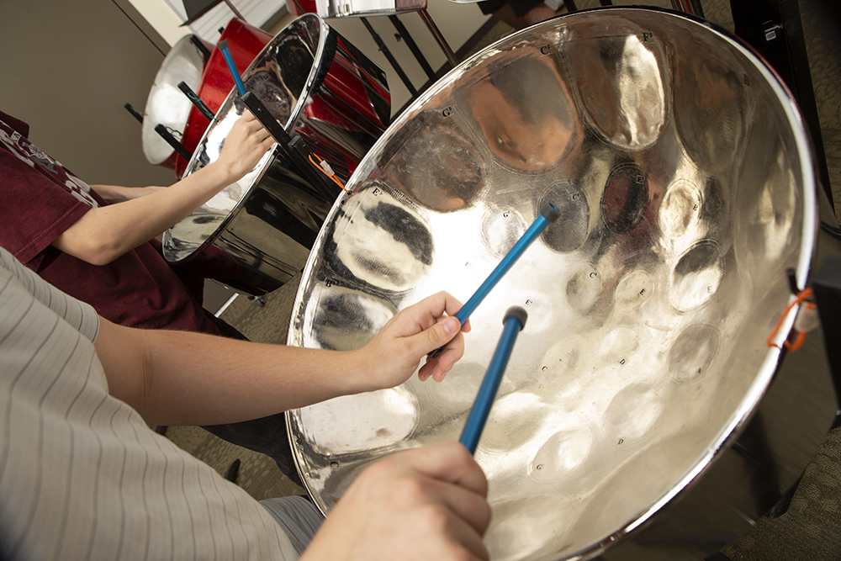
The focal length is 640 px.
Find the distance between the mallet in background seen at (505, 263) and the camera. I need it in millimeters. No need to be exact. -> It's about 562 mm away.
